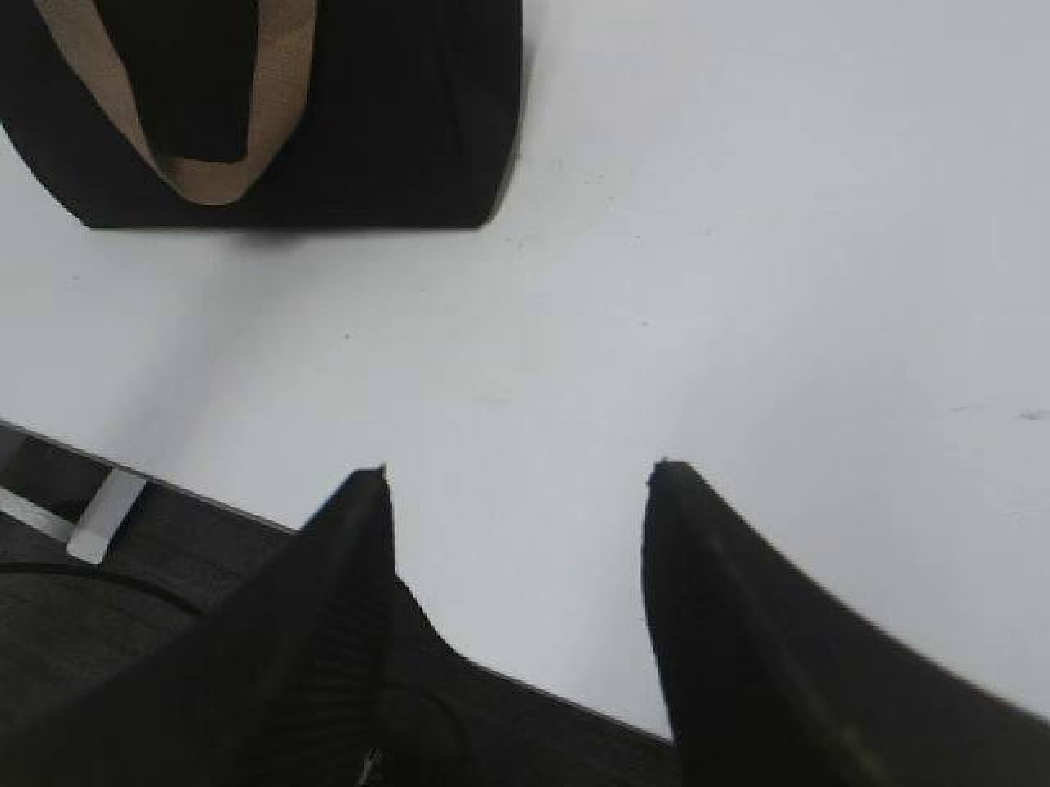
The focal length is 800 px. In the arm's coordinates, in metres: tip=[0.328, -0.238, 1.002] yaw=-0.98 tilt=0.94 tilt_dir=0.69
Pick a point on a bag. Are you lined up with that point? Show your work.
Bag: pixel (392, 113)
Going straight down, the gripper lands at: (590, 702)
Error right in the image ≈ -0.073 m
Error up in the image ≈ 0.245 m
Image right, in the arm's axes = (cos(yaw), sin(yaw)) = (cos(-0.98), sin(-0.98)) = (0.557, -0.830)
Image up, in the arm's axes = (-sin(yaw), cos(yaw)) = (0.830, 0.557)
Move = error right · image right + error up · image up = -0.073 · (0.557, -0.830) + 0.245 · (0.830, 0.557) = (0.163, 0.197) m
Target = tip + move = (0.328, -0.238) + (0.163, 0.197) = (0.491, -0.041) m
Distance to move = √(0.163² + 0.197²) = 0.256 m
Lined up (within 0.02 m)? 0.256 ≥ 0.02, so no
